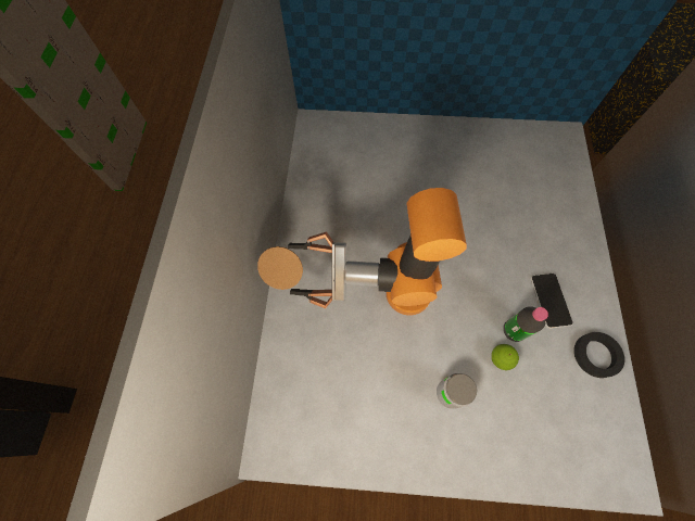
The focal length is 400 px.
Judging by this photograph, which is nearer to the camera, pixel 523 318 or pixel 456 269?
pixel 523 318

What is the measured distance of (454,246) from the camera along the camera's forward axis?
0.715 metres

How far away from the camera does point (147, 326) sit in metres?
0.494

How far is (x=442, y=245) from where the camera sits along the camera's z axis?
708 millimetres

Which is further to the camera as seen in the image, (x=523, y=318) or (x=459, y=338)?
(x=459, y=338)

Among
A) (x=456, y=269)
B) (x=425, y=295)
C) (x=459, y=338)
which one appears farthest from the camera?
(x=456, y=269)

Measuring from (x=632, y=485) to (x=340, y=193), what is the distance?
3.467ft

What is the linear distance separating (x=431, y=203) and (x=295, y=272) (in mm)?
351

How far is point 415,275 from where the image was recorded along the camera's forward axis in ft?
2.649

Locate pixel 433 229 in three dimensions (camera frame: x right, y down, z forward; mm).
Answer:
(151, -54, 694)

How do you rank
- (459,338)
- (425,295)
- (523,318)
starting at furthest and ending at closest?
(459,338), (523,318), (425,295)

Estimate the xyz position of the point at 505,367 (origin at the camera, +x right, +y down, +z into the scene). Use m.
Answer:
(0.394, 0.266, 0.987)

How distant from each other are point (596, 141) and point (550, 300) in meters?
1.522

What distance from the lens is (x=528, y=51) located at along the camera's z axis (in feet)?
3.686

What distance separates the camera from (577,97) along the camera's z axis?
1256 millimetres

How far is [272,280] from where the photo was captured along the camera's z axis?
2.993ft

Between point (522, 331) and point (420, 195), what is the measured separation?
1.594ft

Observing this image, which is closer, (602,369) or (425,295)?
(425,295)

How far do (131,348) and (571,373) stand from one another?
1018 mm

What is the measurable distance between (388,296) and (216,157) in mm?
588

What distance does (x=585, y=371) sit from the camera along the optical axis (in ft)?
3.350

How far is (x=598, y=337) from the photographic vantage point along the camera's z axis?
1.036 meters

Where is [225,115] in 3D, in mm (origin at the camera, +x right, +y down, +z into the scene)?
(-219, -260, 711)
